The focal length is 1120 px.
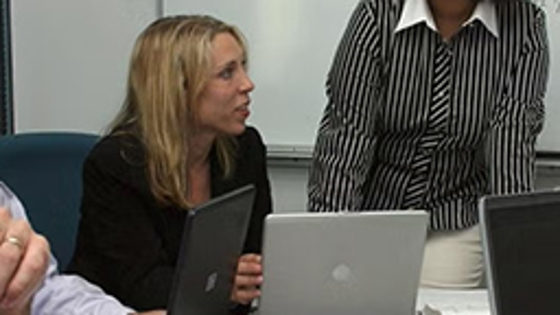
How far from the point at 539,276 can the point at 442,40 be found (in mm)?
1302

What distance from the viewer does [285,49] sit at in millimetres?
3545

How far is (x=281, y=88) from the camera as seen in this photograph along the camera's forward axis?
3.57 metres

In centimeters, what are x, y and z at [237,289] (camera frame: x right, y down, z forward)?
(-8, 25, 209)

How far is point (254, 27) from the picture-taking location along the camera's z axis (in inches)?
141

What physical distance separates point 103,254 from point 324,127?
0.79m

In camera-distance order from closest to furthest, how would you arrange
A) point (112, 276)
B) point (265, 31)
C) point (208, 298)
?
point (208, 298), point (112, 276), point (265, 31)

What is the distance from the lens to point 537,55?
9.55 ft

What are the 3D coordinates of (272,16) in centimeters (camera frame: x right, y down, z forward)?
(-2, -45, 355)

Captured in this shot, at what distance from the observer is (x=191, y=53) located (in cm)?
266

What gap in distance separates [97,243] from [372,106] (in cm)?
85

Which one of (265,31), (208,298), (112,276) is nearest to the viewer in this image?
(208,298)

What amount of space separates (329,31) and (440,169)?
73 centimetres

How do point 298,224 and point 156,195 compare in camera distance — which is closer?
point 298,224

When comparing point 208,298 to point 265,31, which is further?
point 265,31

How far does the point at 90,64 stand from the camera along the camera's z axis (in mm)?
3818

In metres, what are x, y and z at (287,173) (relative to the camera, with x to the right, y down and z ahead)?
(0.03, 0.05, 3.60)

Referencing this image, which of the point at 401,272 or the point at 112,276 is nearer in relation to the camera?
the point at 401,272

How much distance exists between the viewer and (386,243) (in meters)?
2.06

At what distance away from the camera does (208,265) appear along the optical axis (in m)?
1.83

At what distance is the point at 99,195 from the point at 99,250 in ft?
0.40

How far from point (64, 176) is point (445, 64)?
1.02 metres

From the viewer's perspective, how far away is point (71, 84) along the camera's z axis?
3.85m
